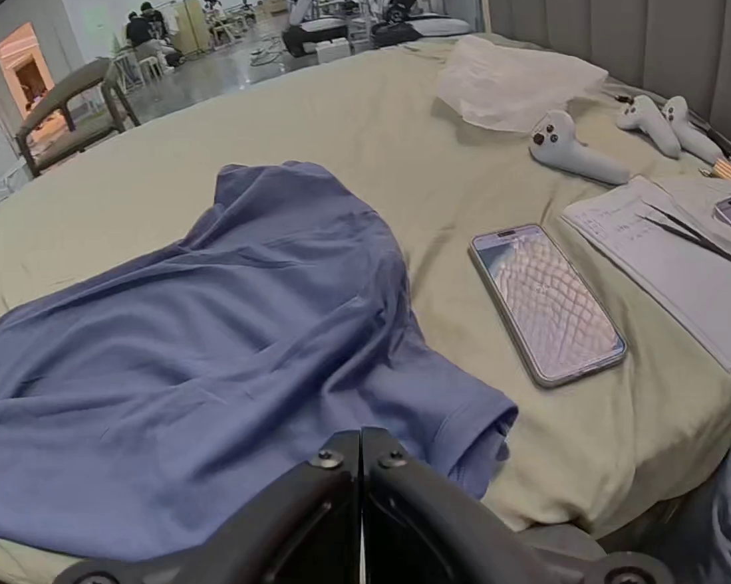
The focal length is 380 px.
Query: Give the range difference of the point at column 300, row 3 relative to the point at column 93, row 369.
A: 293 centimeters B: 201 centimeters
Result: A
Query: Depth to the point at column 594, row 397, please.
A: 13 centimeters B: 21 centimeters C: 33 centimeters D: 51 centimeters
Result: B
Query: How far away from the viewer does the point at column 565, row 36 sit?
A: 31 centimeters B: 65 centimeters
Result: B
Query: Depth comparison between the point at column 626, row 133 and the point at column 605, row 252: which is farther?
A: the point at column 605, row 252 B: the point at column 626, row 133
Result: B
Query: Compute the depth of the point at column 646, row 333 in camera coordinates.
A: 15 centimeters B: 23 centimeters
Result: B
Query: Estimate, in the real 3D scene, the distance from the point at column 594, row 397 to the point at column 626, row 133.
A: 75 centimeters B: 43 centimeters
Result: B
